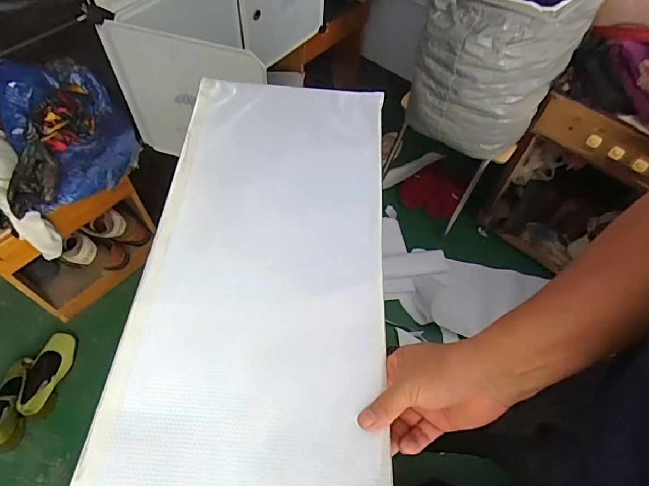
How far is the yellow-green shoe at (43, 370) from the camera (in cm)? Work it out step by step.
Edge pixels: (73, 334), (18, 412)
Actual span across the view ≈ 28.2 cm
Span in the image = √((73 − 18)² + (412 − 334)²) = 95 px
Focal length ≈ 420 px
Depth = focal length × actual span ÷ span in the image = 420 × 28.2 ÷ 95 = 124.7 cm
